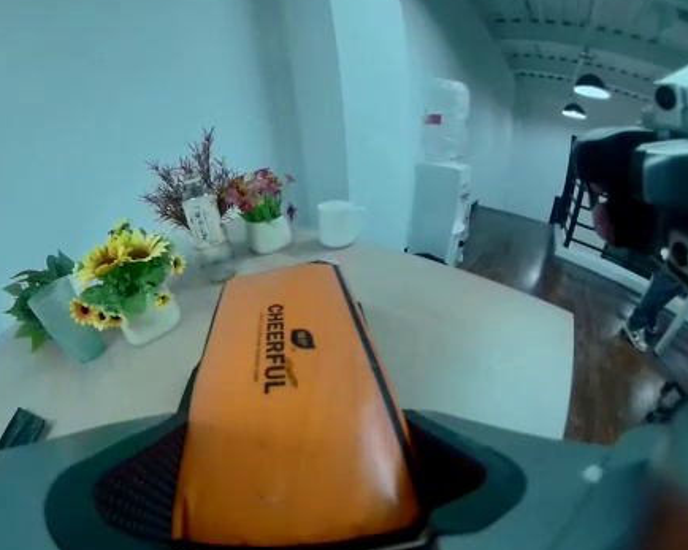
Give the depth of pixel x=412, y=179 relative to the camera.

About 147.3 centimeters from the camera.

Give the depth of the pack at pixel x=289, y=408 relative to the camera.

About 8.4 centimeters from the camera.

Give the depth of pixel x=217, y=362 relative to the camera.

About 9.6 centimeters from the camera.

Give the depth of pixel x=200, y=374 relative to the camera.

About 9.1 centimeters from the camera.

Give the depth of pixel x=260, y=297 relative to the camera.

About 12.9 centimeters from the camera.

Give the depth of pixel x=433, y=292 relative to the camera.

About 40.0 centimeters from the camera.

